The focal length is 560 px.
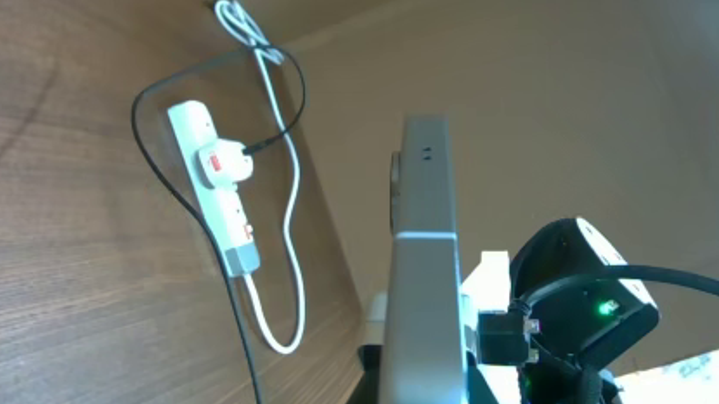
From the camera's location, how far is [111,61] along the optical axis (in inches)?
23.05

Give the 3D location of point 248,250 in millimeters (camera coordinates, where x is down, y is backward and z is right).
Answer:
(55, -662, -125)

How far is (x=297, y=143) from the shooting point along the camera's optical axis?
3.302 feet

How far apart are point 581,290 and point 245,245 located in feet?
1.50

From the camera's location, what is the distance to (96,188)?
1.649 ft

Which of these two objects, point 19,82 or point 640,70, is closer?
point 19,82

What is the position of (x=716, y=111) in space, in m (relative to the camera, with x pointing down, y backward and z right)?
(-0.150, -0.866, 0.591)

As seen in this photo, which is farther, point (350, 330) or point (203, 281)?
point (350, 330)

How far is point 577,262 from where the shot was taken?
273mm

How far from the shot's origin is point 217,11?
33.75 inches

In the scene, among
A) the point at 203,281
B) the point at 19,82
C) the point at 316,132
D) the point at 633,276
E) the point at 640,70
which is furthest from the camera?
the point at 316,132

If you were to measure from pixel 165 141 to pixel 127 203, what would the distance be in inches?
4.46

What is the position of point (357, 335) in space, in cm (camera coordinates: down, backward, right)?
(22.9, -97.3, 0.0)

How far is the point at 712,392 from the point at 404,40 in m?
2.17

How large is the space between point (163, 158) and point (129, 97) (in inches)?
2.69

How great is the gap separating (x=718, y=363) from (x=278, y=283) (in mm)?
2258

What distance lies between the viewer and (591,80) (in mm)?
921

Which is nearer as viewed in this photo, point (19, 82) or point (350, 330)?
point (19, 82)

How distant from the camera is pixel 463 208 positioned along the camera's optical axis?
985 millimetres

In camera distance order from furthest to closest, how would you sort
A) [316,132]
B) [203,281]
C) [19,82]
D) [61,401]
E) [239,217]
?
[316,132]
[239,217]
[203,281]
[19,82]
[61,401]

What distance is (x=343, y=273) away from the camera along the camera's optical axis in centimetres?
101.1

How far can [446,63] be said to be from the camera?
38.91 inches

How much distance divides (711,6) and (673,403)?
6.565 feet
